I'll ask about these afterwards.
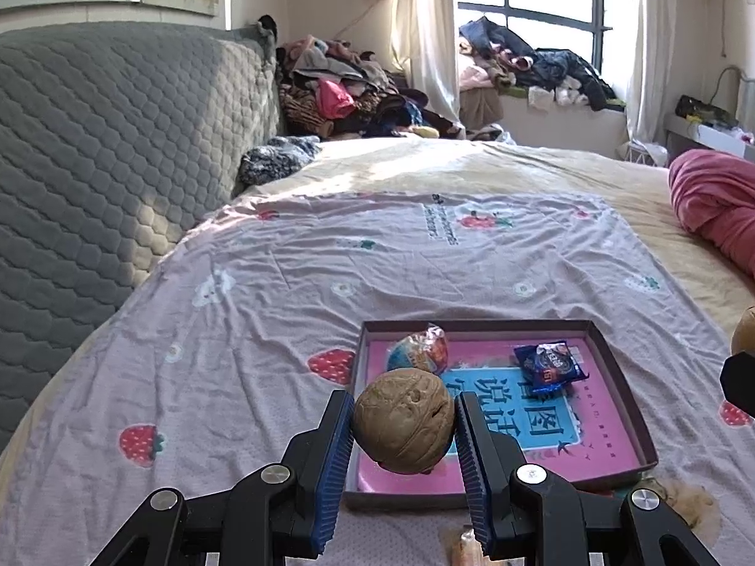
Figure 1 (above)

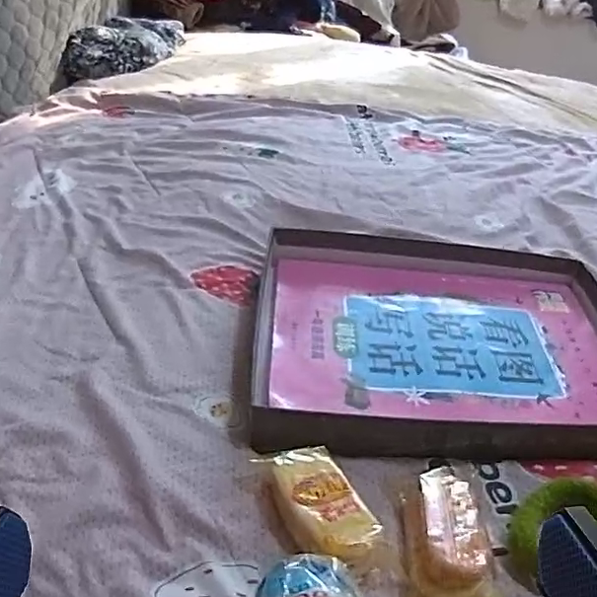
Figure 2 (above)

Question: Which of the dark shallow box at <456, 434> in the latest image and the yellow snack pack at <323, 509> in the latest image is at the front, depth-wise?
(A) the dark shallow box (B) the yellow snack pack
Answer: (B) the yellow snack pack

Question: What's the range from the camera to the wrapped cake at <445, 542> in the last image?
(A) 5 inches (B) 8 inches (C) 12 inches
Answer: (C) 12 inches

